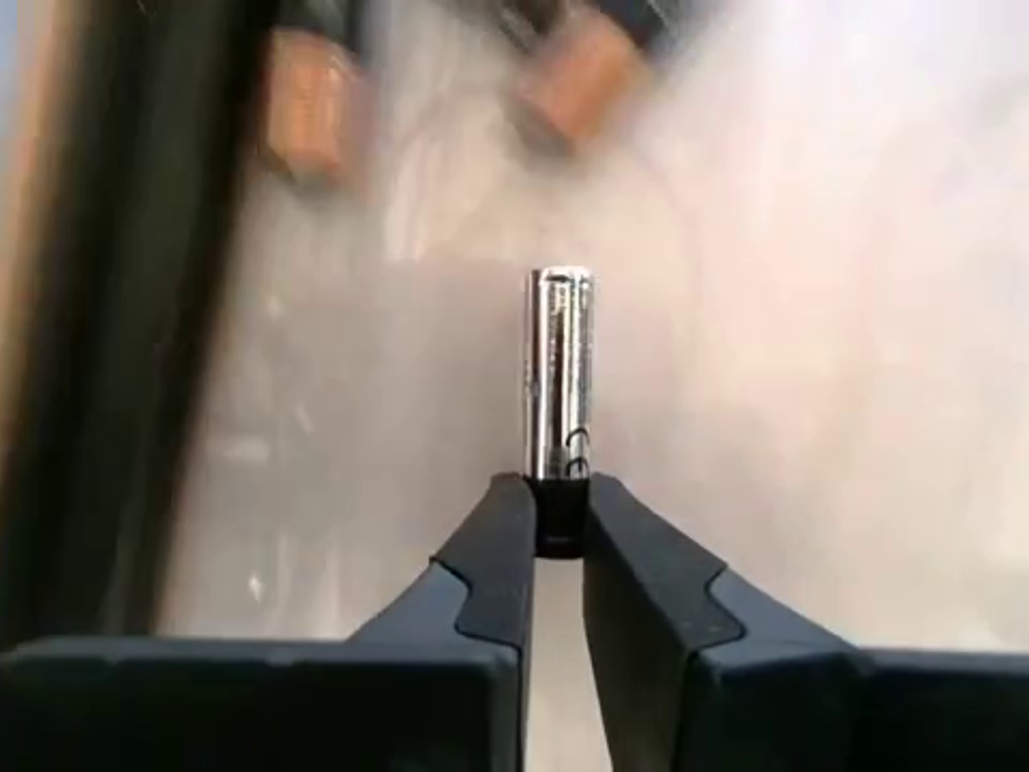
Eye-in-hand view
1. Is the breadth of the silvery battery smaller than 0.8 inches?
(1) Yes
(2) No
1
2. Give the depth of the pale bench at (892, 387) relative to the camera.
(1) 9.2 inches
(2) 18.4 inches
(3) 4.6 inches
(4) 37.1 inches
3
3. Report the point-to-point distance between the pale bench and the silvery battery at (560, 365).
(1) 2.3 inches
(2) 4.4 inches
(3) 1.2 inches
1
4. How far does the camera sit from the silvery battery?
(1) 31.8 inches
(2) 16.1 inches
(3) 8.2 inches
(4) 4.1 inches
4
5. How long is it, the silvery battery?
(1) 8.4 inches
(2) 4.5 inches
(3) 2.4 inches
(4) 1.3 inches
4
